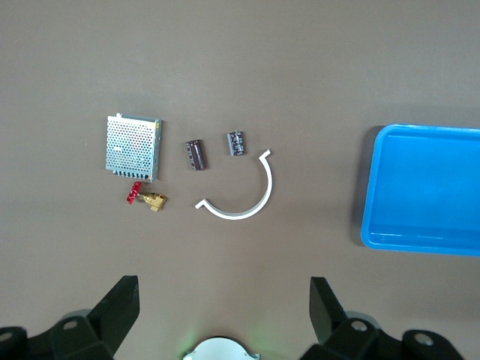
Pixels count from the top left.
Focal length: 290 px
What is the position of the white curved clip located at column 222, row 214 expressed in the camera frame? Axes: x right, y up, z backward. Answer in millimeters.

[-43, -67, -631]

